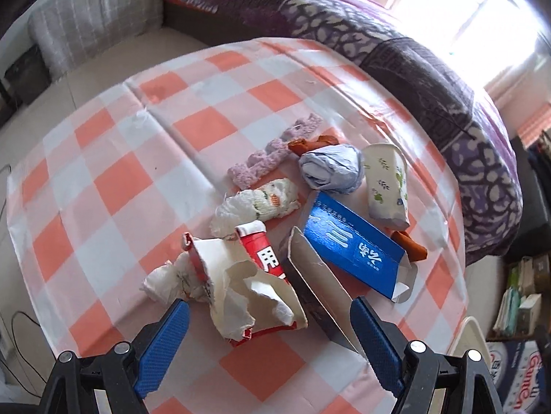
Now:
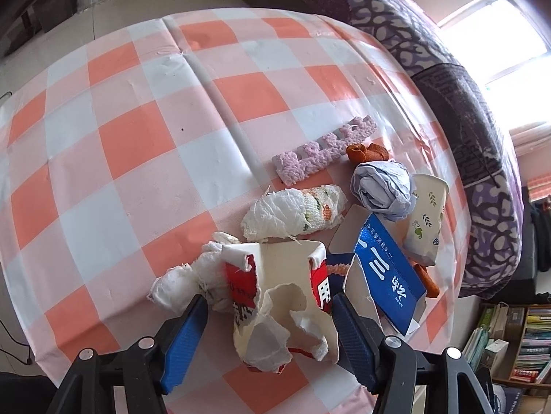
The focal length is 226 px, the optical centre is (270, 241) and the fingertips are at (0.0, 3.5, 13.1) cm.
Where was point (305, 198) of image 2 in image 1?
[253, 193]
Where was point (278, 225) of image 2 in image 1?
[235, 219]
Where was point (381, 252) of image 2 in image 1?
[338, 223]
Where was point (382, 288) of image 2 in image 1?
[347, 255]
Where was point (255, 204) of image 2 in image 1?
[216, 209]
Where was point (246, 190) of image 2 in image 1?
[210, 201]
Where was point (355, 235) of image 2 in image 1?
[307, 213]
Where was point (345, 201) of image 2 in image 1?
[295, 189]
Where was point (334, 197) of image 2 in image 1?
[281, 187]
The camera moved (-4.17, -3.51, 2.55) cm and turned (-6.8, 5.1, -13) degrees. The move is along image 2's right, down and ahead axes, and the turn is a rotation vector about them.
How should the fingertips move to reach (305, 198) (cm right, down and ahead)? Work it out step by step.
Match in image 1: (253, 193)
Lens distortion: small
Corrected for the turn = (253, 193) rotated by (6.8, -5.1, 13) degrees = (247, 159)
Parallax in x = 247 - 305 = -58 px
Pixels from centre = 247 - 270 = -23 px
Depth = (focal length × move right - pixels from centre × move ahead) / parallax = (226 × (-4.17) - (-23) × 2.55) / (-58) = (-942.42 - (-58.65)) / (-58) = -883.77 / (-58) = 15.2 cm
Right of the camera = (x - centre x) × depth / focal length = (305 - 270) × 15.2 / 226 = 2.4 cm
Down from the camera = (y - centre y) × depth / focal length = (198 - 241) × 15.2 / 226 = -2.9 cm
Offset = (right, down, depth) - fingertips = (2.4, -2.9, 15.2) - (0.0, 3.5, 13.1) = (2.4, -6.4, 2.1) cm
Between the fingers? no
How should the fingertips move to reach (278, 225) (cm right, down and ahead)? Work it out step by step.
Match in image 1: (235, 219)
Lens distortion: small
Corrected for the turn = (235, 219) rotated by (6.8, -5.1, 13) degrees = (222, 181)
Parallax in x = 222 - 278 = -56 px
Pixels from centre = 222 - 270 = -48 px
Depth = (focal length × move right - pixels from centre × move ahead) / parallax = (226 × (-4.17) - (-48) × 2.55) / (-56) = (-942.42 - (-122.4)) / (-56) = -820.02 / (-56) = 14.6 cm
Right of the camera = (x - centre x) × depth / focal length = (278 - 270) × 14.6 / 226 = 0.5 cm
Down from the camera = (y - centre y) × depth / focal length = (225 - 241) × 14.6 / 226 = -1.0 cm
Offset = (right, down, depth) - fingertips = (0.5, -1.0, 14.6) - (0.0, 3.5, 13.1) = (0.5, -4.5, 1.5) cm
Between the fingers? no
